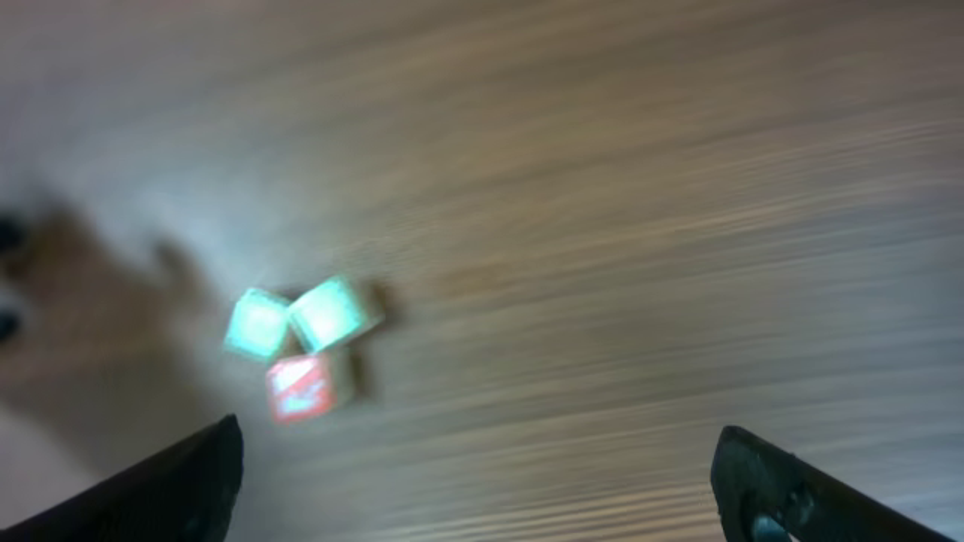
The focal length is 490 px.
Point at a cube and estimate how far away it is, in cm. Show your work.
Position in the image: (259, 318)
Opposite edges: (249, 356), (270, 293)
Apparent span = √((270 - 249)² + (356 - 293)²) = 66 px
True span ≈ 3.6 cm
Distance = focal length · true span / apparent span = 490 · 3.6 / 66 = 26.7 cm
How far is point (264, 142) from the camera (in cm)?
29.5
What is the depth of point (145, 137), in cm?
30.4
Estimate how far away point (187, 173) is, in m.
0.30
